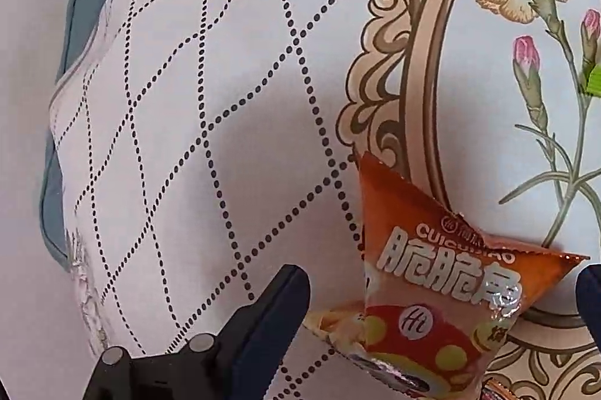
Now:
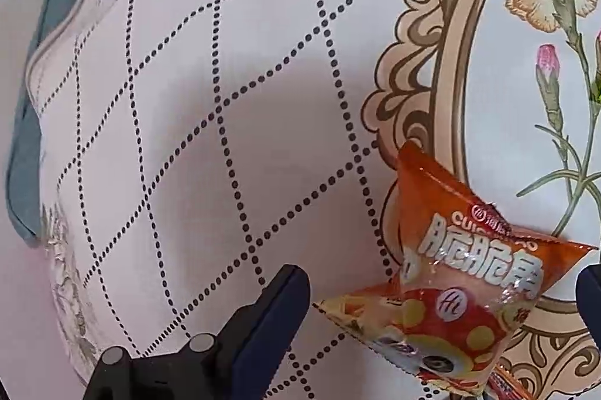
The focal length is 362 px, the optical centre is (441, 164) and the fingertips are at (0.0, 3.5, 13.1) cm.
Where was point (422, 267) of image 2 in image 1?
[383, 283]
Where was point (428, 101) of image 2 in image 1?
[398, 109]
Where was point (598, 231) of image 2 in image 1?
[597, 237]
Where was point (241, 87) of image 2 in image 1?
[223, 111]
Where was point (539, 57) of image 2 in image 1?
[516, 51]
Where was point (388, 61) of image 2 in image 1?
[357, 72]
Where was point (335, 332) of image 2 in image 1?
[321, 345]
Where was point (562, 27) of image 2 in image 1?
[540, 16]
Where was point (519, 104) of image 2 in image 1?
[497, 103]
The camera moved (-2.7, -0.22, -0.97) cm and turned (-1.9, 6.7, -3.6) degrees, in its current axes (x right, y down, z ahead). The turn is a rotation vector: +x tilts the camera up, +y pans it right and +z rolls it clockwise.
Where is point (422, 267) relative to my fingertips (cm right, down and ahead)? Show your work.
In image 1: (383, 283)
Lens distortion: small
Corrected for the turn = (383, 283) rotated by (1.9, -6.7, 3.6) degrees = (332, 268)
Parallax in x = 332 - 422 = -90 px
Pixels from centre = 332 - 441 = -109 px
Depth = (focal length × move right - pixels from centre × move ahead) / parallax = (362 × (-2.7) - (-109) × (-0.97)) / (-90) = (-977.4 - 105.73) / (-90) = -1083.13 / (-90) = 12.0 cm
Right of the camera = (x - centre x) × depth / focal length = (422 - 441) × 12.0 / 362 = -0.6 cm
Down from the camera = (y - centre y) × depth / focal length = (267 - 164) × 12.0 / 362 = 3.4 cm
Offset = (right, down, depth) - fingertips = (-0.6, 3.4, 12.0) - (0.0, 3.5, 13.1) = (-0.6, -0.1, -1.1) cm
Between the fingers? yes
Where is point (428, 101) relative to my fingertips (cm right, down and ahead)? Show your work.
In image 1: (398, 109)
Lens distortion: small
Corrected for the turn = (398, 109) rotated by (1.9, -6.7, 3.6) degrees = (358, 91)
Parallax in x = 358 - 428 = -70 px
Pixels from centre = 358 - 441 = -83 px
Depth = (focal length × move right - pixels from centre × move ahead) / parallax = (362 × (-2.7) - (-83) × (-0.97)) / (-70) = (-977.4 - 80.51) / (-70) = -1057.91 / (-70) = 15.1 cm
Right of the camera = (x - centre x) × depth / focal length = (428 - 441) × 15.1 / 362 = -0.5 cm
Down from the camera = (y - centre y) × depth / focal length = (101 - 164) × 15.1 / 362 = -2.6 cm
Offset = (right, down, depth) - fingertips = (-0.5, -2.6, 15.1) - (0.0, 3.5, 13.1) = (-0.5, -6.1, 2.0) cm
Between the fingers? no
